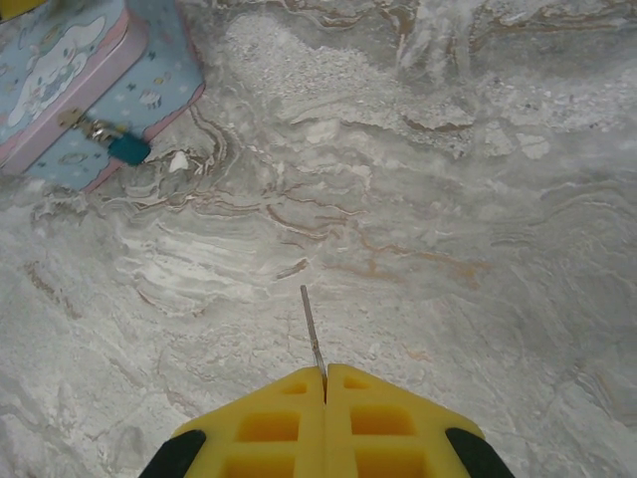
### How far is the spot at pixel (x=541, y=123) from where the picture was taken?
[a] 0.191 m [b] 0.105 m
[a]

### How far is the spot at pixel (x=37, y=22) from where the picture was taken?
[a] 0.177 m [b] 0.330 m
[b]

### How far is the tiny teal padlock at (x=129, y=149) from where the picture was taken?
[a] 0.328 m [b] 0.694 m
[a]

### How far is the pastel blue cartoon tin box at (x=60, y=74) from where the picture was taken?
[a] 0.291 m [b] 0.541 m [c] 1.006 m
[a]

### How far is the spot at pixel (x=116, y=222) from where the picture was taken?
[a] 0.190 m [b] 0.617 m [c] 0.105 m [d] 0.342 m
[d]

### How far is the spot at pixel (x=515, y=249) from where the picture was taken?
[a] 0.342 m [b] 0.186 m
[b]

